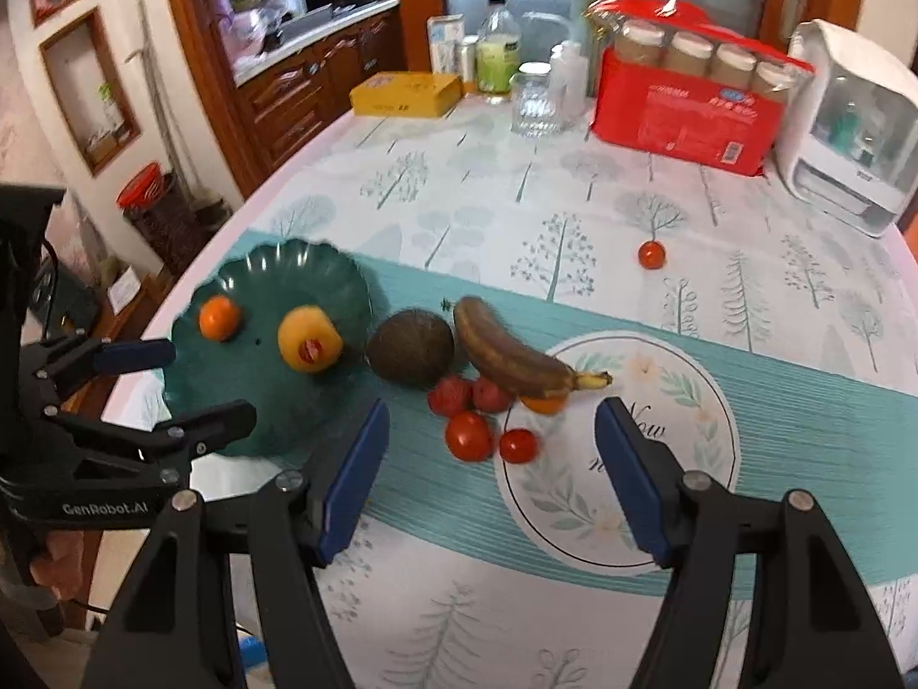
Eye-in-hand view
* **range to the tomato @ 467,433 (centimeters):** 25.6
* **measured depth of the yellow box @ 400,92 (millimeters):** 577
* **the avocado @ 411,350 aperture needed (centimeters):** 6.2
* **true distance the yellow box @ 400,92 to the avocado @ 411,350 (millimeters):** 505
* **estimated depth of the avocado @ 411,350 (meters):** 0.269
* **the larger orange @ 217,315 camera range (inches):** 12.1
